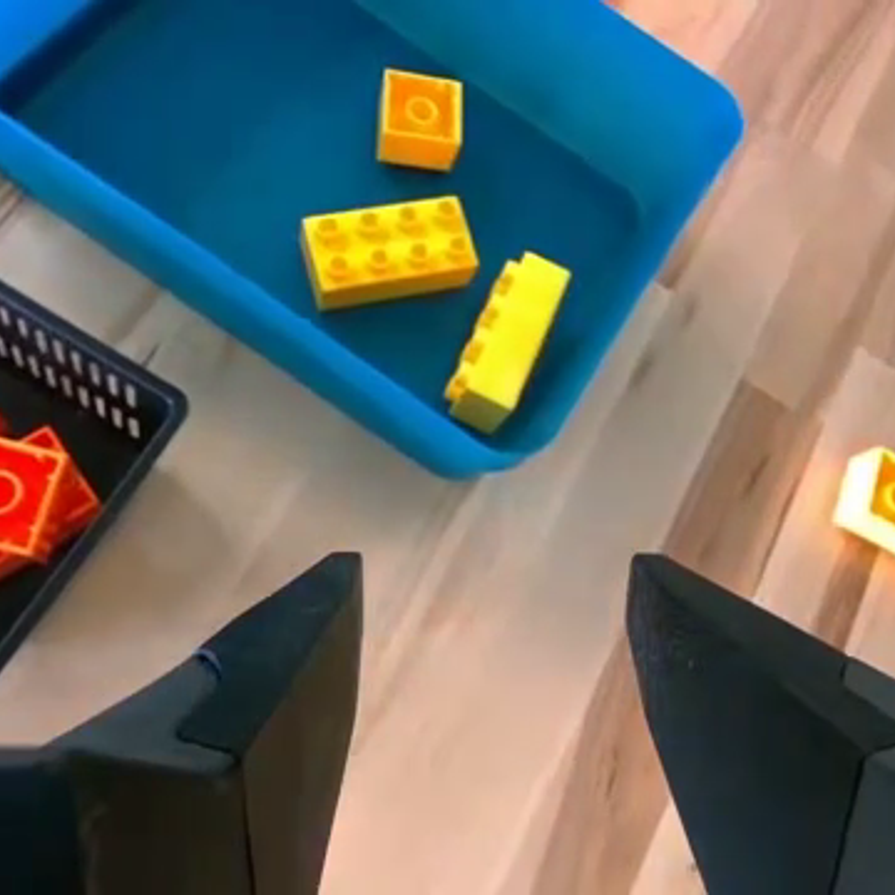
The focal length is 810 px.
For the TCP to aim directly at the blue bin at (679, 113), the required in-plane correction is 89 millimetres right and 75 millimetres up.
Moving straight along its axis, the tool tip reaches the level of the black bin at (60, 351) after 161 millimetres.
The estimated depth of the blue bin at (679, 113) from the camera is 329 millimetres.
